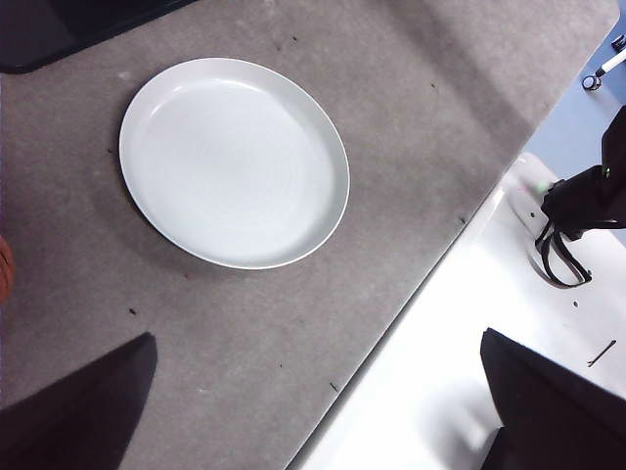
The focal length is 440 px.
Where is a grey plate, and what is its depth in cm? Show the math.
Pixel: (235, 162)
Endpoints: (126, 109), (341, 217)
Size in pixels = sqrt((341 - 126)^2 + (217 - 109)^2) = 241 px
Actual size ≈ 18.8 cm
Distance from the camera = focal length * actual size / size in pixels = 440 * 18.8 / 241 = 34.3 cm
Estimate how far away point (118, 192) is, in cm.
32.9
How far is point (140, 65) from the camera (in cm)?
36.9
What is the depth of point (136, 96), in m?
0.341
